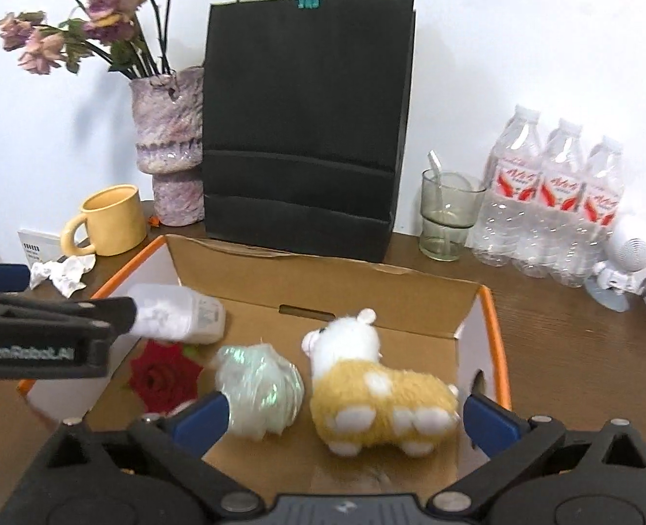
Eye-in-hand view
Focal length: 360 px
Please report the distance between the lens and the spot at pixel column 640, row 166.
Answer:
~14.2 inches.
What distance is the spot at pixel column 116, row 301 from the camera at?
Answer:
~6.3 inches.
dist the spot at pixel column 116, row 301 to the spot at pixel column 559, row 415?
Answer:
~14.2 inches.
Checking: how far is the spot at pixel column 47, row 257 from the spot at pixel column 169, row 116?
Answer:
~34.3 inches.
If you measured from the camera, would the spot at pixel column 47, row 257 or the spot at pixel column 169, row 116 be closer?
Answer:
The spot at pixel column 169, row 116.
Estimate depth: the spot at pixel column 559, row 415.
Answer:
~10.3 inches.
